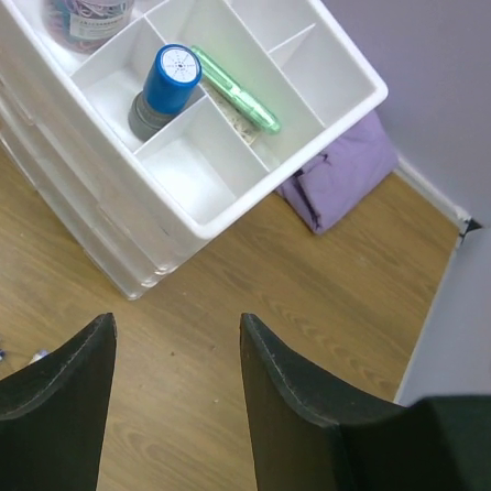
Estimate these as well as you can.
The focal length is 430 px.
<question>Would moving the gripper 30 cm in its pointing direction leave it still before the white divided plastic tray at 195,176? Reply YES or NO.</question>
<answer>NO</answer>
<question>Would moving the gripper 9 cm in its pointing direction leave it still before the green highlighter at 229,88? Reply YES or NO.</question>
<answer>YES</answer>
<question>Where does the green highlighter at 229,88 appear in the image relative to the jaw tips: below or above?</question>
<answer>above</answer>
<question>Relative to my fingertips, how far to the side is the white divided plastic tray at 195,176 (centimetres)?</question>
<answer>0.8 cm right</answer>
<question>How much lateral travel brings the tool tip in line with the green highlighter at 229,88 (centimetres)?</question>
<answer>3.1 cm right</answer>
